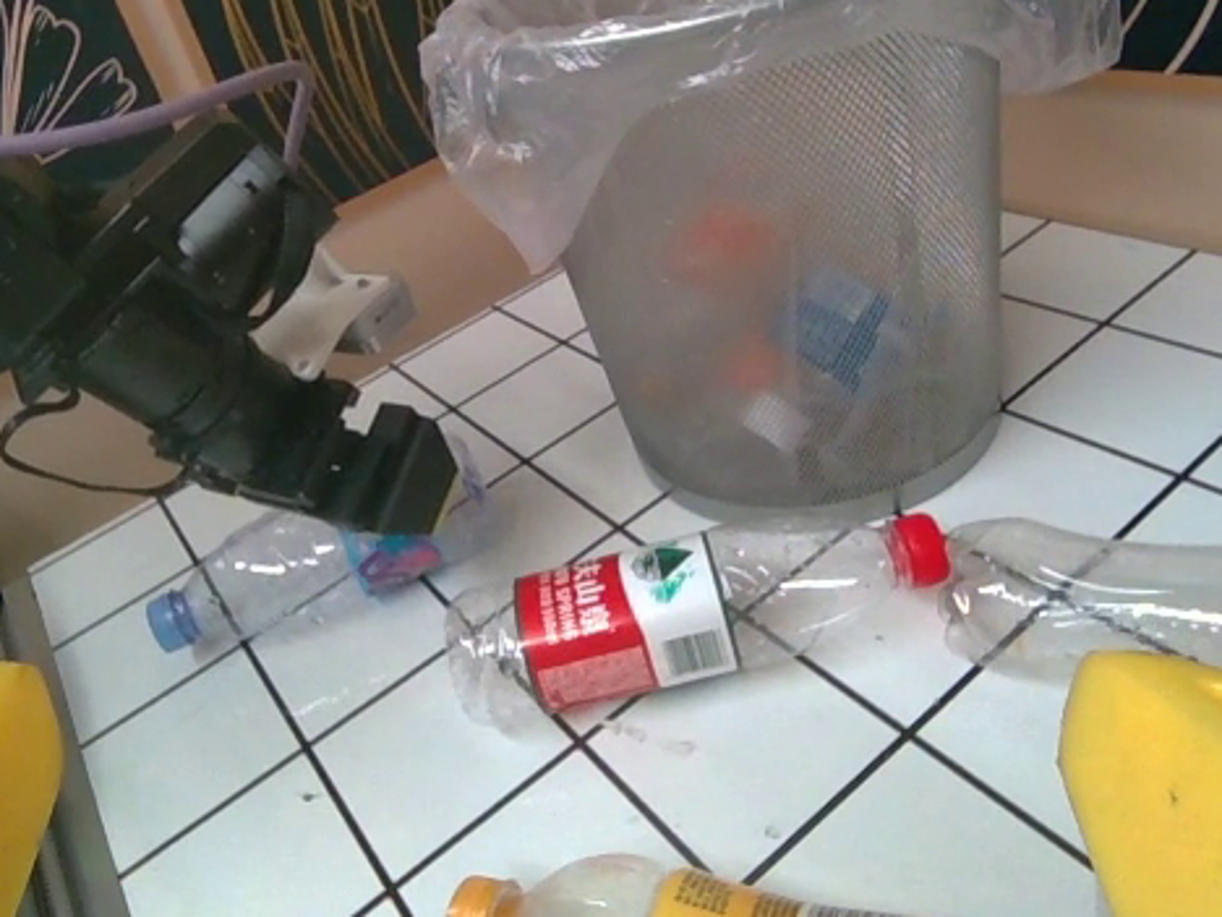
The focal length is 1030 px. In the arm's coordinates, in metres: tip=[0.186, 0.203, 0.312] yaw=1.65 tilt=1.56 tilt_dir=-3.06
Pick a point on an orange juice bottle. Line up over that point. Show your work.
Orange juice bottle: at (601, 902)
Going straight down, the gripper lands: below the image
Offset right in the image: about -0.050 m
Offset up in the image: about 0.150 m
Image right, in the arm's axes = (cos(yaw), sin(yaw)) = (cos(1.65), sin(1.65)) = (-0.079, 0.997)
Image up, in the arm's axes = (-sin(yaw), cos(yaw)) = (-0.997, -0.079)
Move = offset right * image right + offset up * image up = -0.050 * (-0.079, 0.997) + 0.150 * (-0.997, -0.079) = (-0.146, -0.062) m
New position = tip + move = (0.186, 0.203) + (-0.146, -0.062) = (0.040, 0.141) m
Length of the move = sqrt((-0.146)^2 + (-0.062)^2) = 0.159 m
Already lined up (within 0.02 m)? 0.159 >= 0.02, so no
